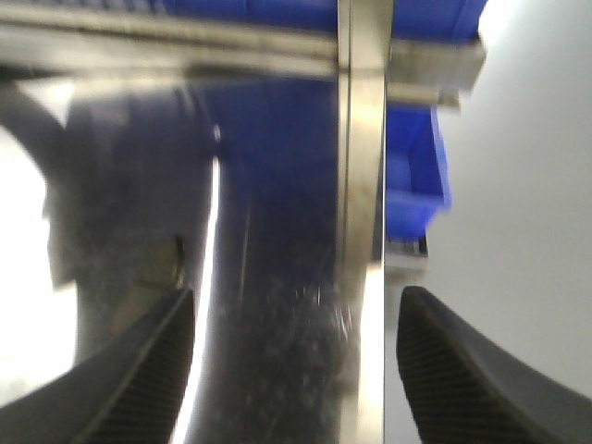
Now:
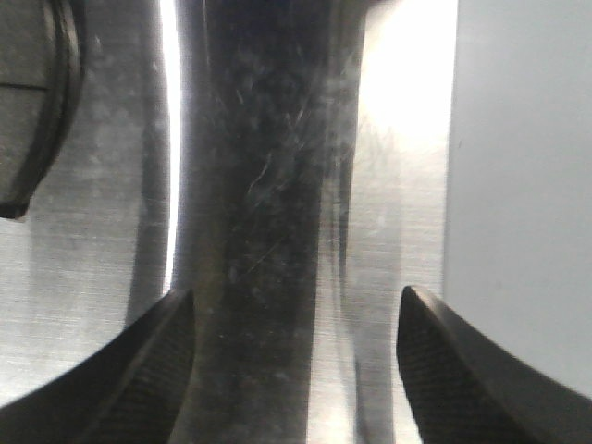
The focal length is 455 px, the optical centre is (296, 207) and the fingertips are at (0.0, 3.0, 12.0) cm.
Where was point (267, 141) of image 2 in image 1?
[280, 322]
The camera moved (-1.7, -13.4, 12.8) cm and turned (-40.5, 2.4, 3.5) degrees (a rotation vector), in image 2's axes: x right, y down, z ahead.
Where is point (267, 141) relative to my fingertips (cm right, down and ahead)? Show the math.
In image 1: (280, 322)
Lens distortion: small
With the camera's turn undone = (280, 322) rotated by (40.5, -2.4, -3.5) degrees = (255, -16)
Disparity in y = -16 - 141 = -157 px
Pixels from centre = -16 - 207 = -223 px
Depth = (focal length × move down - pixels from centre × move ahead) / disparity = (455 × (-13.4) - (-223) × 12.8) / (-157) = (-6097 - (-2854.4)) / (-157) = -3242.6 / (-157) = 20.7 cm
Right of the camera = (x - centre x) × depth / focal length = (267 - 296) × 20.7 / 455 = -1.3 cm
Down from the camera = (y - centre y) × depth / focal length = (141 - 207) × 20.7 / 455 = -3.0 cm
Offset = (right, down, depth) - fingertips = (-1.3, -3.0, 20.7) - (0.0, 3.0, 12.0) = (-1.3, -6.0, 8.7) cm
If I closed now, would that point be between the fingertips? no
